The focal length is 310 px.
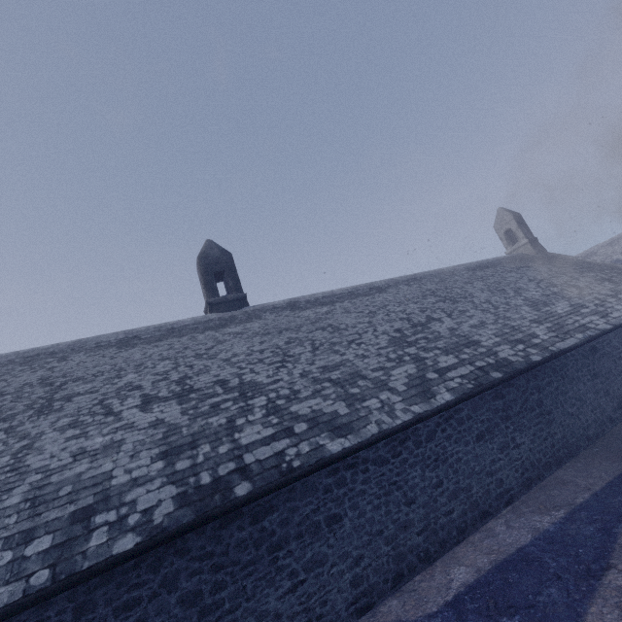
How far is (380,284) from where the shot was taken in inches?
694

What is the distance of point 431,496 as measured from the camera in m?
7.43

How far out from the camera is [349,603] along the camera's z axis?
6062mm

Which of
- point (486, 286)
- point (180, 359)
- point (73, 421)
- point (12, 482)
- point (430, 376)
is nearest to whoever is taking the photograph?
point (12, 482)

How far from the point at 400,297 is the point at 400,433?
9.17 metres

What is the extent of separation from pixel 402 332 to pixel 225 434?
768 cm

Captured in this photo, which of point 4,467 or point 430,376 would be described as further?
point 430,376

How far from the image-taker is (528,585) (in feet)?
17.7

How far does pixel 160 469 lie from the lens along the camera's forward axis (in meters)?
6.54

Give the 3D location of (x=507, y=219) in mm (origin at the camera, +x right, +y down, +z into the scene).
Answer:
(15237, -7111, 24078)

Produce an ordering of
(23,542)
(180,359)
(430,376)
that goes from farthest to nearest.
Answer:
(180,359) > (430,376) > (23,542)

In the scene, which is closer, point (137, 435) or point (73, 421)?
point (137, 435)

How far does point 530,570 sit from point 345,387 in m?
5.20

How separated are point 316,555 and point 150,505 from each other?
132 inches

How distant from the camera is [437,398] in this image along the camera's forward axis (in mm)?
8500

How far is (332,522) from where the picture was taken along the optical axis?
650cm

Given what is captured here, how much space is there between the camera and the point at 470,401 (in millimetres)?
8867

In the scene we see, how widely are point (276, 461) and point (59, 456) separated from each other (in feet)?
15.8

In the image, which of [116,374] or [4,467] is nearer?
[4,467]

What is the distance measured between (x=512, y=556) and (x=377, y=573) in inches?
107

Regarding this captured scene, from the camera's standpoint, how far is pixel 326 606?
5.91m

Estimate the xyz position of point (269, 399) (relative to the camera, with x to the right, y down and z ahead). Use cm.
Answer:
(-114, 246, 859)

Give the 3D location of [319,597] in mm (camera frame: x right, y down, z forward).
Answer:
(158, 5461, 5934)
